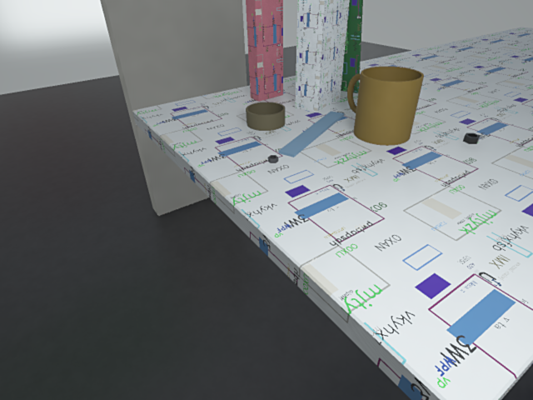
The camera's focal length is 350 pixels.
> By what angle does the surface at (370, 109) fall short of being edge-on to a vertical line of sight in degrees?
0
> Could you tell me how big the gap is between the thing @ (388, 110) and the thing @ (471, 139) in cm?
7.6
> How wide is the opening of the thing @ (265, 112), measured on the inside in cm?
6.2
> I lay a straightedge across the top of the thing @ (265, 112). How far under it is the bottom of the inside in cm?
2.2
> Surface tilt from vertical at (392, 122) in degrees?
0
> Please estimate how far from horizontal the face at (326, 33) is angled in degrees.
90
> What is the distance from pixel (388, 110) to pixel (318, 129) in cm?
11.7
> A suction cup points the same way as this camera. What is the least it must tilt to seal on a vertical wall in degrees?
34
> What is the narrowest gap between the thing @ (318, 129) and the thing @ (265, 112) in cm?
4.5
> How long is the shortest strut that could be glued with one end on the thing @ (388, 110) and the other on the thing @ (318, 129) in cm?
2.7
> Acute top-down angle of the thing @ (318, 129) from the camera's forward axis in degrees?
33
